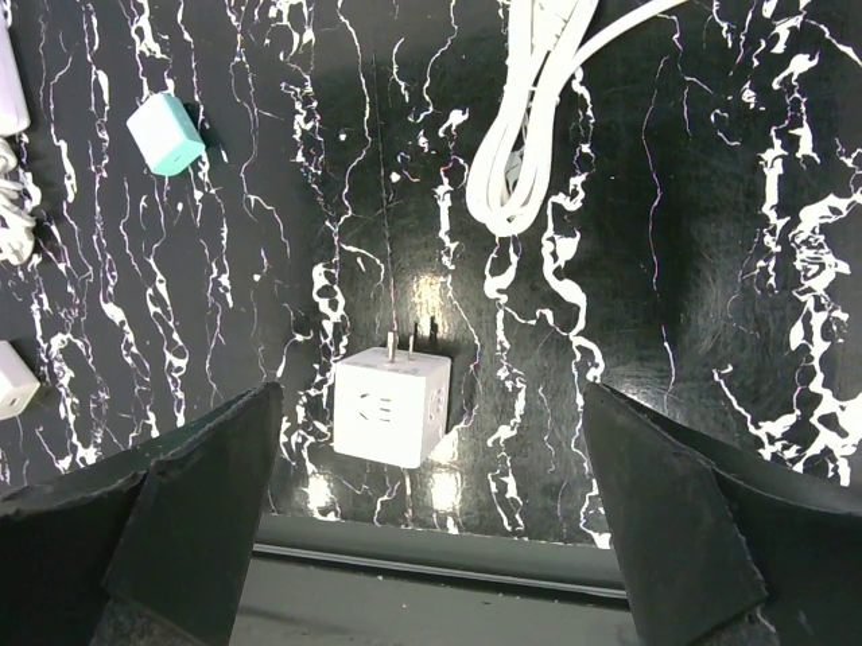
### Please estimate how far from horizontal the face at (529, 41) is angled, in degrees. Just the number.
17

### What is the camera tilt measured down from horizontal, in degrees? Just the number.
69

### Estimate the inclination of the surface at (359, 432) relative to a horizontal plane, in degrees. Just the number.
2

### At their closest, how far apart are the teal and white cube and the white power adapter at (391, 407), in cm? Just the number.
20.0

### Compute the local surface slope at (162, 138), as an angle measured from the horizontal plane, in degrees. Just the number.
3

